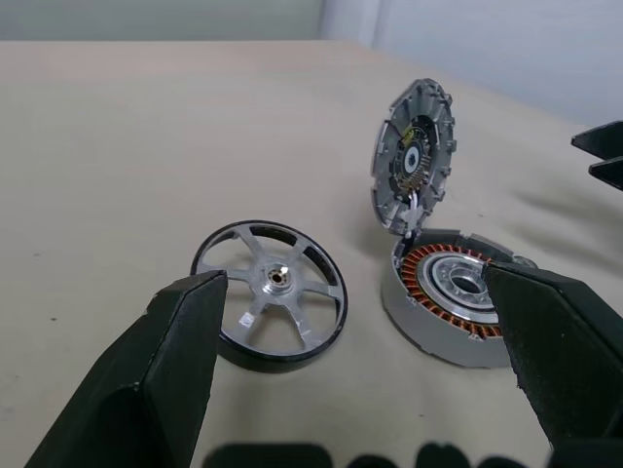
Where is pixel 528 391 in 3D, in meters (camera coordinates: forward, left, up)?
(0.082, -0.046, -0.033)

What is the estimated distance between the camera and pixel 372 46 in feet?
3.181

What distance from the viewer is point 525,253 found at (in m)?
0.287

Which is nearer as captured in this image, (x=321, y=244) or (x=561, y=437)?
(x=561, y=437)

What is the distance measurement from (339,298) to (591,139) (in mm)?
224

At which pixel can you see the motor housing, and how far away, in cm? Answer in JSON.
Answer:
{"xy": [452, 303], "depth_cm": 19.8}

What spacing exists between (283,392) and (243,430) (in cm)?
2.3

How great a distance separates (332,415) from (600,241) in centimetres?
28.3

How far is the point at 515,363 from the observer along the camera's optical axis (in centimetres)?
8.8

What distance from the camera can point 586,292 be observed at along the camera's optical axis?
0.073m

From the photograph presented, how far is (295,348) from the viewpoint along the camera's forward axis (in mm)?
187

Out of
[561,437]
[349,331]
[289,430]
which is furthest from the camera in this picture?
[349,331]

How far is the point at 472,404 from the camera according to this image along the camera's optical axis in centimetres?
17.9

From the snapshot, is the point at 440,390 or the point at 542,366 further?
the point at 440,390

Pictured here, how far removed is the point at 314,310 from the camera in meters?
0.204

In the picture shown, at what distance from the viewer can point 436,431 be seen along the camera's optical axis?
166 millimetres

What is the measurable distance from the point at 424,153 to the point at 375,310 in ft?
0.325

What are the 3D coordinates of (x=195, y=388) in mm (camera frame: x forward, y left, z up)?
(76, 24, -30)
